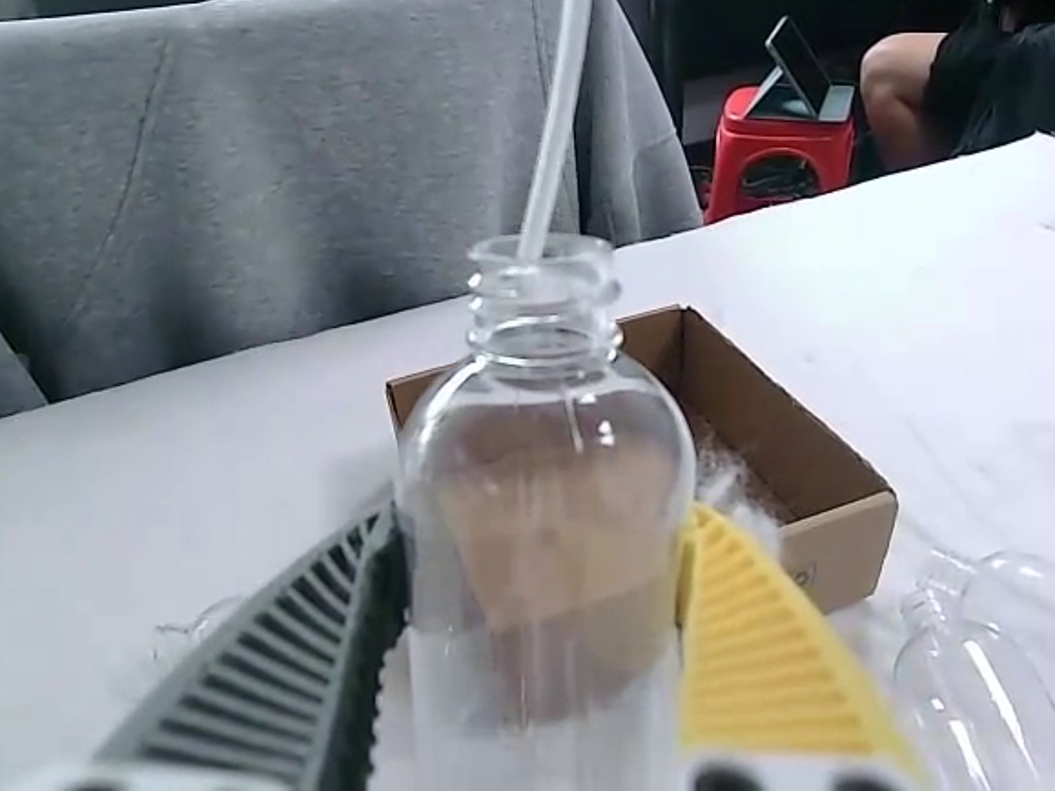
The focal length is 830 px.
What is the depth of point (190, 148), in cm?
46.0
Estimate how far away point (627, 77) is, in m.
0.554
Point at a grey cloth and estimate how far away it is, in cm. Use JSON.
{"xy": [174, 188], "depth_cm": 47.0}
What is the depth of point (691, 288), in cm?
48.0
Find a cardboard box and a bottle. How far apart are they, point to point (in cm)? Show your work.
Cardboard box: at (757, 409), depth ≈ 32.9 cm
Bottle: at (992, 731), depth ≈ 26.0 cm
Gap in the image plane ≈ 10.9 cm
Depth gap = 32.9 − 26.0 = 6.9 cm
Total distance = √(gap in the image plane² + depth gap²) = √(10.9² + 6.9²) = 12.9 cm
